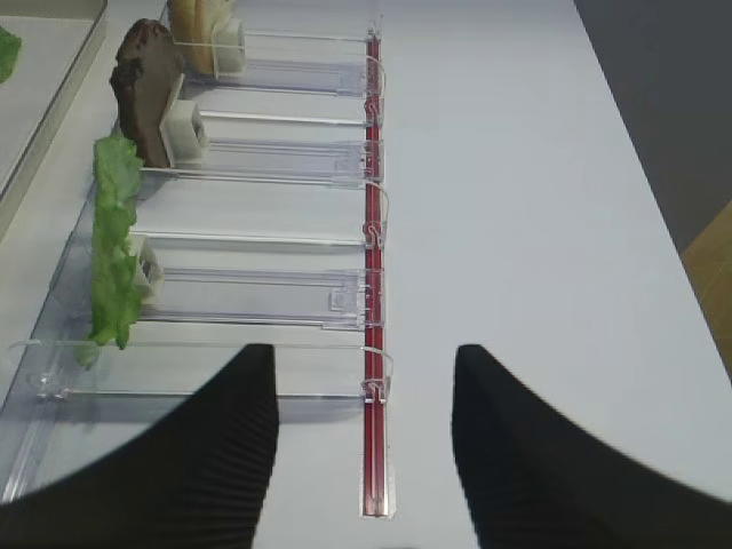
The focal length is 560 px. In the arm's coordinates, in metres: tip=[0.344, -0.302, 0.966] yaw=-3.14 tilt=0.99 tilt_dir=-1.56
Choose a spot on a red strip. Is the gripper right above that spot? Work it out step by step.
Red strip: pixel (374, 418)
Going straight down, the gripper lands at: (367, 522)
Error right in the picture ≈ 0.004 m
Error up in the picture ≈ 0.050 m
Picture right, in the arm's axes = (cos(yaw), sin(yaw)) = (cos(-3.14), sin(-3.14)) = (-1.000, -0.002)
Picture up, in the arm's axes = (-sin(yaw), cos(yaw)) = (0.002, -1.000)
Move = error right * picture right + error up * picture up = 0.004 * (-1.000, -0.002) + 0.050 * (0.002, -1.000) = (-0.004, -0.050) m
Target = tip + move = (0.344, -0.302) + (-0.004, -0.050) = (0.340, -0.352) m
Length of the move = sqrt((-0.004)^2 + (-0.050)^2) = 0.050 m
Lined up (within 0.02 m)? 0.050 >= 0.02, so no
